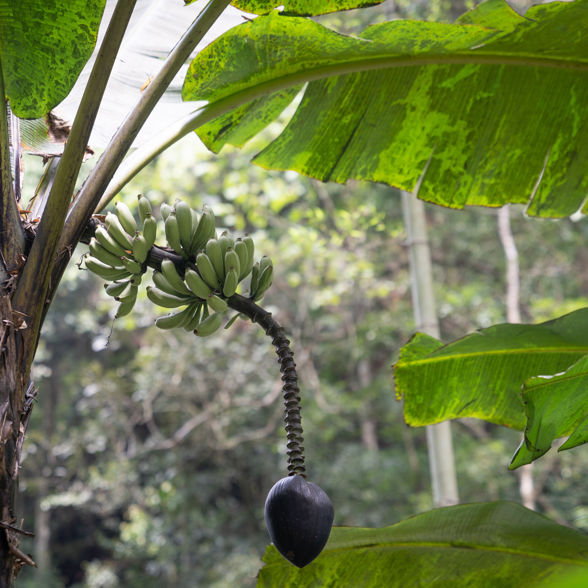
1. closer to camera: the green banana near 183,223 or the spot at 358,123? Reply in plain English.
Weighing the green banana near 183,223 against the spot at 358,123 for camera distance, the nearer is the green banana near 183,223.
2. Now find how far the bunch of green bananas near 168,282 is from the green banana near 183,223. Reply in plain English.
The distance separating the green banana near 183,223 and the bunch of green bananas near 168,282 is roughly 0.13m.
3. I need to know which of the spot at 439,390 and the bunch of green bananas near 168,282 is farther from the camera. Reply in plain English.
From the camera's viewpoint, the farther of the spot at 439,390 and the bunch of green bananas near 168,282 is the spot at 439,390.
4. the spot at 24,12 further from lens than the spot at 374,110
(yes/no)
No
